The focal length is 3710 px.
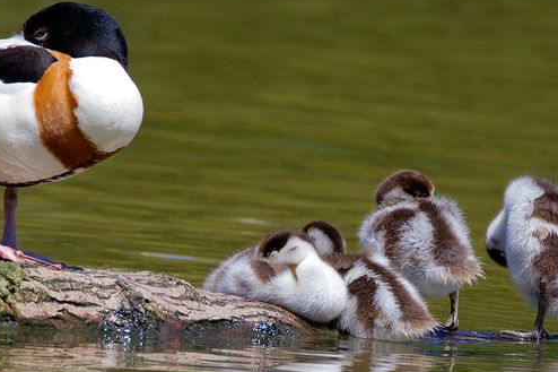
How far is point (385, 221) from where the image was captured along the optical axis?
66.3ft

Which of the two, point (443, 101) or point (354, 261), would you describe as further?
point (443, 101)

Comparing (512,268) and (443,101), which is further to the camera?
(443,101)

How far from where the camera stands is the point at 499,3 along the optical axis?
51789 millimetres

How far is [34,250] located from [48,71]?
6.67 m

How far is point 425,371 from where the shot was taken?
17.4m

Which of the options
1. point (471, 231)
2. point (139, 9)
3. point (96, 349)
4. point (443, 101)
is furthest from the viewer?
point (139, 9)

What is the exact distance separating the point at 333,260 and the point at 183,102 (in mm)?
17268

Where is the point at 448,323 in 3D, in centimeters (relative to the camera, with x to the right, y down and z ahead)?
(92, 74, 2005)

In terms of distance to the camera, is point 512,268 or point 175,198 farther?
point 175,198

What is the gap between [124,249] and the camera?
23.9 m

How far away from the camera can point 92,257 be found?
23.2 metres

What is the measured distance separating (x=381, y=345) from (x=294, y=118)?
55.9 feet

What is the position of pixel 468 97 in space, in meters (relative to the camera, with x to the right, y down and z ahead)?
(2.00, -0.93, 39.27)

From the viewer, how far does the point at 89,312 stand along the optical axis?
1773 centimetres

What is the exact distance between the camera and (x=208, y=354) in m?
17.6

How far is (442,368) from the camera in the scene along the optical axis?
58.0ft

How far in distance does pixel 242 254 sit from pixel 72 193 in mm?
9131

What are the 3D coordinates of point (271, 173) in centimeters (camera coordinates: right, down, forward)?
(-6, -10, 3070)

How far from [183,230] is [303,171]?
5.77 meters

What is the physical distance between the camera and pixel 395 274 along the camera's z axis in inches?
759

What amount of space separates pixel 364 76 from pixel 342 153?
777cm

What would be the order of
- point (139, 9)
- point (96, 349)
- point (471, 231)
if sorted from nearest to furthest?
point (96, 349), point (471, 231), point (139, 9)
